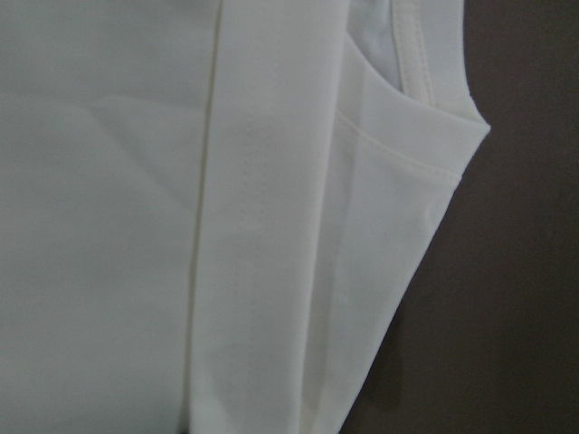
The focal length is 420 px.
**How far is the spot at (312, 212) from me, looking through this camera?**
about 0.148 m

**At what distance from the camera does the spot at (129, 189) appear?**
about 0.132 m

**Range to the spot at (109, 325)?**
about 0.133 m

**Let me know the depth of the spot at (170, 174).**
about 0.135 m

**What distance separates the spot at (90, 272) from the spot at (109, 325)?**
about 0.018 m

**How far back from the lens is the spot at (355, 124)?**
about 0.149 m

